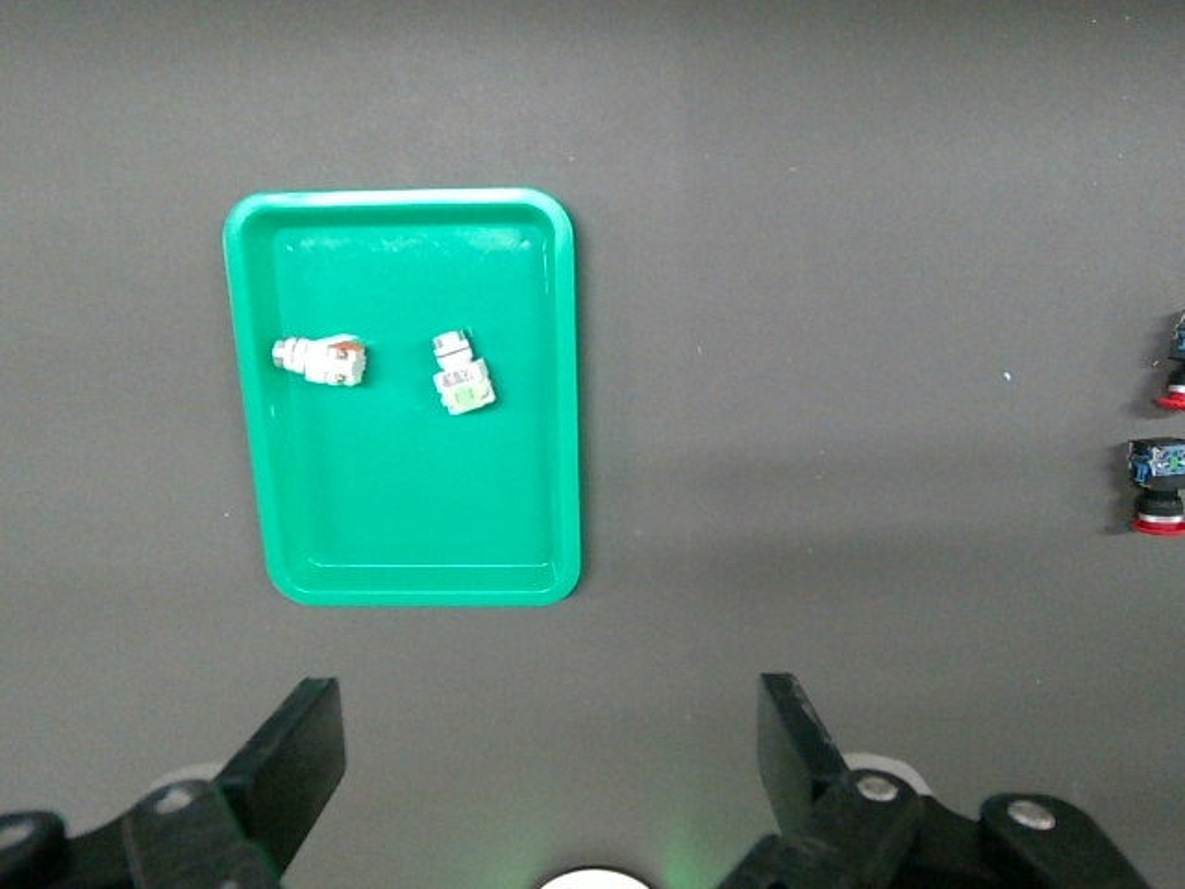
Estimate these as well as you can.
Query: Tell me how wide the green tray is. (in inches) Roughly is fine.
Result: Roughly 10 in.
